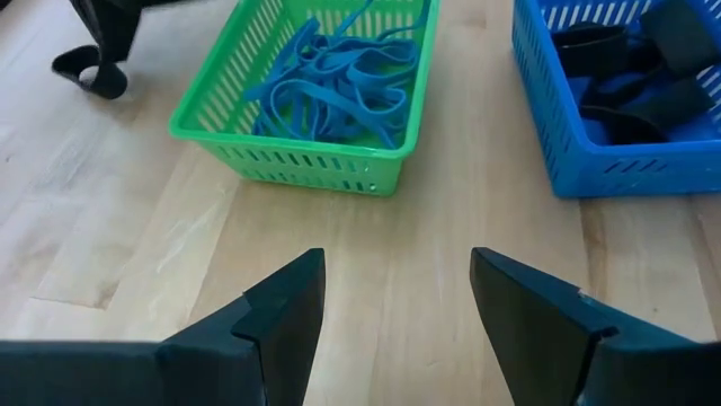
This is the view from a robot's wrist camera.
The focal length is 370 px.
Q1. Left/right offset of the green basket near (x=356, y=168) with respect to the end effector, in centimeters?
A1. About 1.3 centimeters to the left.

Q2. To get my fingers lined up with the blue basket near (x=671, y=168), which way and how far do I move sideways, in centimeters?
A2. Roughly 11.6 centimeters to the right for the blue basket near (x=671, y=168).

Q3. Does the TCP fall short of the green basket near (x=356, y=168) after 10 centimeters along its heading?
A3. No

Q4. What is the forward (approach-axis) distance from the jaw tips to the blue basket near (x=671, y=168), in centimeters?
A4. Estimated 4.9 centimeters.

